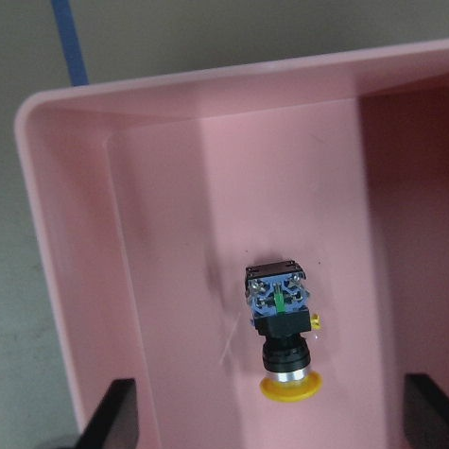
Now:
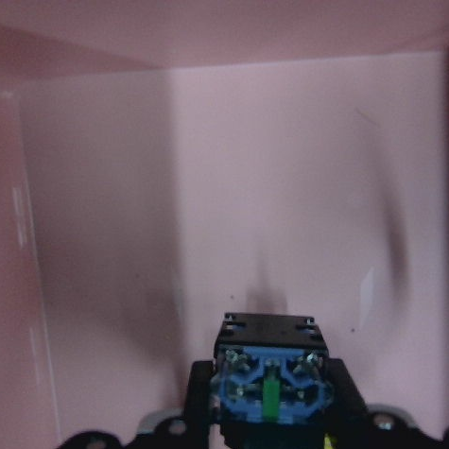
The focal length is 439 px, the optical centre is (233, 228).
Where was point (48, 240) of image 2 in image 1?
[130, 228]
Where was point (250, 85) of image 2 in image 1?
[247, 124]
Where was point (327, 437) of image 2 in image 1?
[311, 316]
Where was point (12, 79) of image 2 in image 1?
[105, 132]
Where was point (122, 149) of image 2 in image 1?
[173, 168]
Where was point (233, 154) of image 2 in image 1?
[240, 166]
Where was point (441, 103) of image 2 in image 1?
[357, 127]
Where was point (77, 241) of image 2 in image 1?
[148, 227]
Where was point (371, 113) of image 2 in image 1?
[318, 136]
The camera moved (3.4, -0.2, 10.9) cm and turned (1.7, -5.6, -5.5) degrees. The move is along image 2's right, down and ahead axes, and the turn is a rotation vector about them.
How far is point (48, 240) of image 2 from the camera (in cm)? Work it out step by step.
Same point in image 1: (130, 228)
Lens distortion: small
With the camera's turn undone = (130, 228) rotated by (-1.7, 5.6, 5.5) degrees = (174, 233)
Parallax in x = 174 − 48 = 126 px
Pixels from centre = 174 − 233 = -59 px
Depth = (focal length × move right − pixels from centre × move ahead) / parallax = (439 × 3.4 − (-59) × 10.9) / 126 = (1492.6 − (-643.1)) / 126 = 2135.7 / 126 = 16.9 cm
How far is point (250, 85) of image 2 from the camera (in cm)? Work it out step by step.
Same point in image 1: (247, 124)
Lens distortion: small
With the camera's turn undone = (247, 124) rotated by (-1.7, 5.6, 5.5) degrees = (299, 141)
Parallax in y = 141 − 85 = 56 px
Pixels from centre = 141 − 228 = -87 px
Depth = (focal length × move down − pixels from centre × move ahead) / parallax = (439 × (-0.2) − (-87) × 10.9) / 56 = (-87.8 − (-948.3)) / 56 = 860.5 / 56 = 15.4 cm
